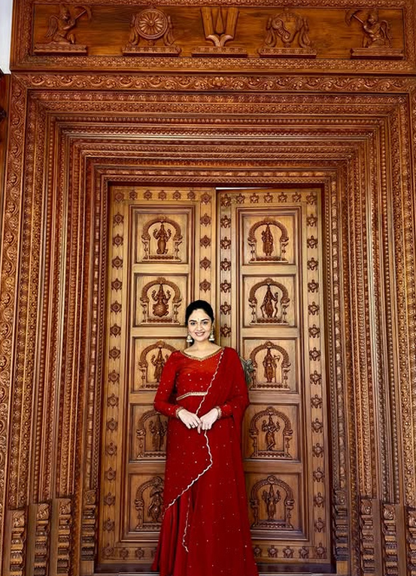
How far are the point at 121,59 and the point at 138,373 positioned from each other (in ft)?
7.23

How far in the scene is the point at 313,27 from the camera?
357cm

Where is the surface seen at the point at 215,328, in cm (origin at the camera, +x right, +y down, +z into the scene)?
(6, 30, 375)

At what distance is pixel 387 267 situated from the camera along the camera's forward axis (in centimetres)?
335

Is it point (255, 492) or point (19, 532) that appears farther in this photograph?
point (255, 492)

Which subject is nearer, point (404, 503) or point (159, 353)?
point (404, 503)

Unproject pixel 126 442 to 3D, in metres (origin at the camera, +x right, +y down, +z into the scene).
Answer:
(-0.60, 1.12, 3.61)

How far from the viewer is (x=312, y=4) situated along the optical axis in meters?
3.58

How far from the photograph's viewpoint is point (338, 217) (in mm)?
3727

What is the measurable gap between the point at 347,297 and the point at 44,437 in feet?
7.39

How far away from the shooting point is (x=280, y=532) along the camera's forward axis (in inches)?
138

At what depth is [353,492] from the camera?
3.32 m

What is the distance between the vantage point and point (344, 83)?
3478 mm

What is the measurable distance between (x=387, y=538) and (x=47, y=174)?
126 inches

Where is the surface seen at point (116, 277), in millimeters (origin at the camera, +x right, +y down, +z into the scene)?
(-693, -82, 3823)

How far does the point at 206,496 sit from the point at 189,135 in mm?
2399

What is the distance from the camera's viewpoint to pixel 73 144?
3.64 metres

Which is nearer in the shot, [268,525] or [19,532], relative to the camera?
[19,532]

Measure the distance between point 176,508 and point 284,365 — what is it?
1.28 m

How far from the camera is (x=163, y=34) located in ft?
11.5

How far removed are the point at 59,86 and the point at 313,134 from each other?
1.78m
